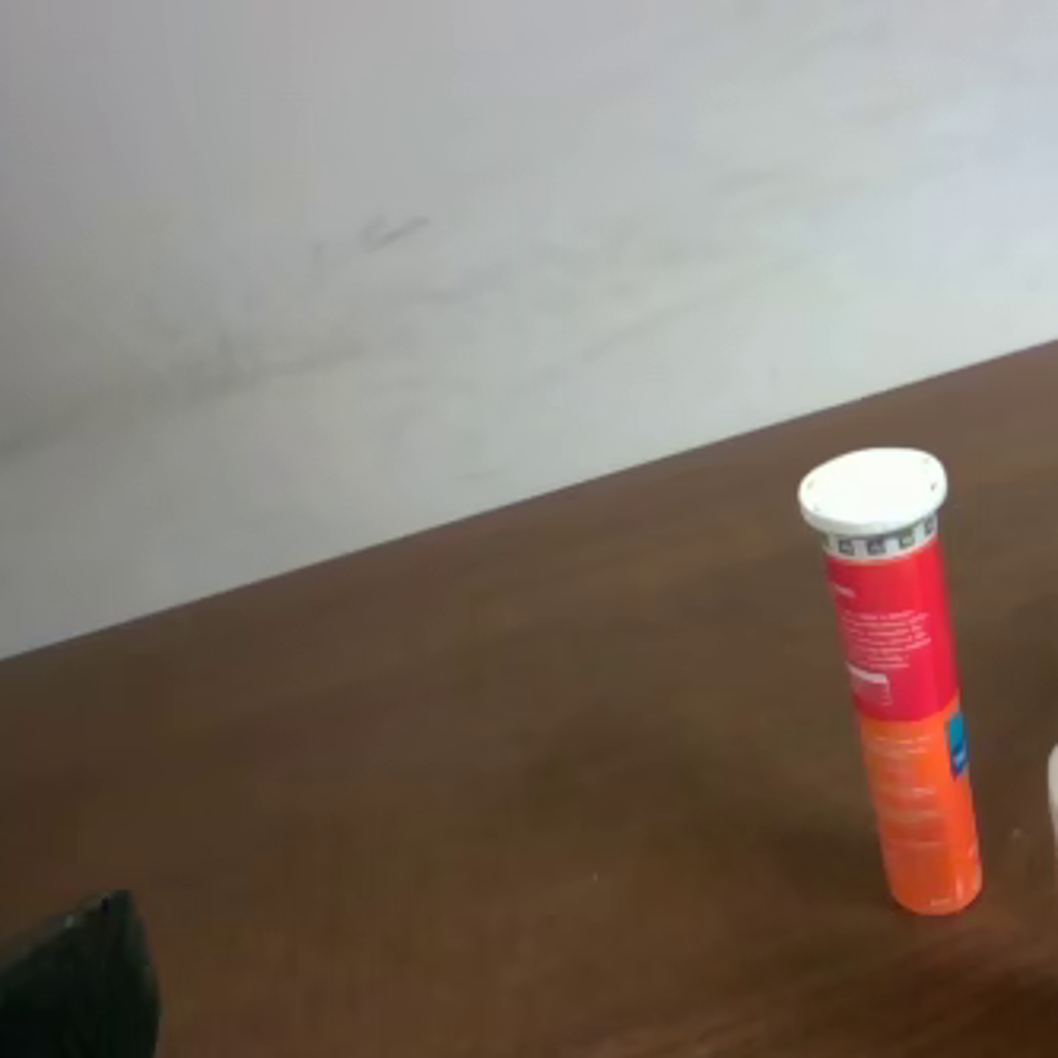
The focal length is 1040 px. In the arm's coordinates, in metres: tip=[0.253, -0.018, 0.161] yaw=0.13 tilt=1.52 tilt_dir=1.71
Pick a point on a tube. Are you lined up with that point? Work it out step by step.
Tube: pixel (891, 678)
Spot straight below the gripper: below the picture
Offset right in the picture ≈ 0.038 m
Offset up in the picture ≈ 0.143 m
Picture right, in the arm's axes = (cos(yaw), sin(yaw)) = (cos(0.13), sin(0.13)) = (0.992, 0.130)
Picture up, in the arm's axes = (-sin(yaw), cos(yaw)) = (-0.130, 0.992)
Move = offset right · picture right + offset up · picture up = 0.038 · (0.992, 0.130) + 0.143 · (-0.130, 0.992) = (0.019, 0.147) m
Target = tip + move = (0.253, -0.018) + (0.019, 0.147) = (0.272, 0.129) m
Length of the move = √(0.019² + 0.147²) = 0.148 m
Lined up (within 0.02 m)? 0.148 ≥ 0.02, so no
